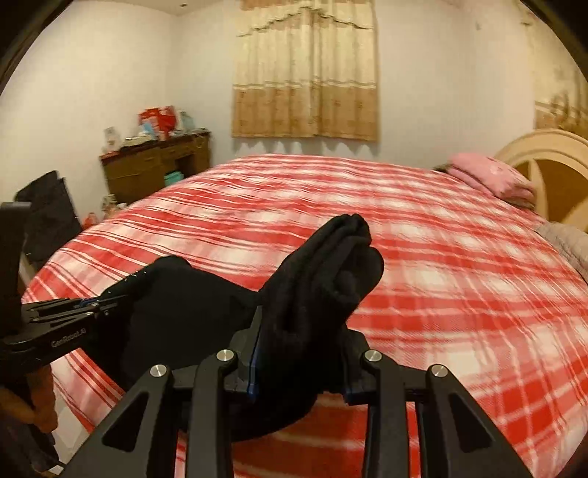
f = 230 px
How far off is the bed at 441,276 from whoever took this picture in meters?
Answer: Roughly 0.320 m
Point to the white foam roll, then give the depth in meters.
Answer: No white foam roll visible
how far away is pixel 287,120 from the camera in this shot
[meters]
Answer: Roughly 1.926 m
Point to the wooden desk, then give the depth in meters.
Answer: 154,166, 1.517 m
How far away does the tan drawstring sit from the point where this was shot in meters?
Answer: Tan drawstring not found
How far is pixel 308,172 away from pixel 427,177 in meters?
Answer: Roughly 0.659 m
